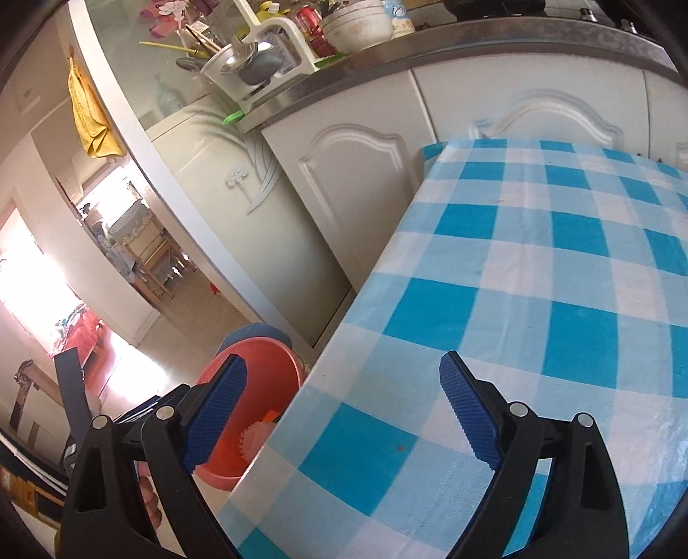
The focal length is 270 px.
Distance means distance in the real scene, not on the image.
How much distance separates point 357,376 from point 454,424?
0.238 ft

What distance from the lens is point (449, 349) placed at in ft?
0.514

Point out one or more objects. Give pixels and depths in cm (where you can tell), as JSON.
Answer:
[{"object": "blue-checked tablecloth", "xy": [538, 267], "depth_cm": 16.4}, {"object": "yellow cloth", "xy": [90, 116]}]

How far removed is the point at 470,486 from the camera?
0.310ft

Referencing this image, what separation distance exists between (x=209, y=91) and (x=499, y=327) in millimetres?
797

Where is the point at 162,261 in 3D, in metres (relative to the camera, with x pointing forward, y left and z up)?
(2.093, 1.771, 0.221)

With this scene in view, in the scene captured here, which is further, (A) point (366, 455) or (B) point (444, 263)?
(B) point (444, 263)

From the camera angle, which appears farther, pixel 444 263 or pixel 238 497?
pixel 444 263

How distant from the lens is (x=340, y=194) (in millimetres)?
610

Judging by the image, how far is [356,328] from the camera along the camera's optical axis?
20.0 cm

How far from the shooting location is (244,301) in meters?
0.672

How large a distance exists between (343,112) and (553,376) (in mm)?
516

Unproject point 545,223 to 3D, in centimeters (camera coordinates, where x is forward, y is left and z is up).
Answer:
(18.6, -18.1, 5.6)

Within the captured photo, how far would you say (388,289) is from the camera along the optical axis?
0.700 ft

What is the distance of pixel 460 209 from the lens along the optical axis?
0.809 ft

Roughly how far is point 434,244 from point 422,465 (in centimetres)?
17.9

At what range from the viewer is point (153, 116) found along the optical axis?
0.408m

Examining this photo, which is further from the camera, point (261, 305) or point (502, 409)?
point (261, 305)
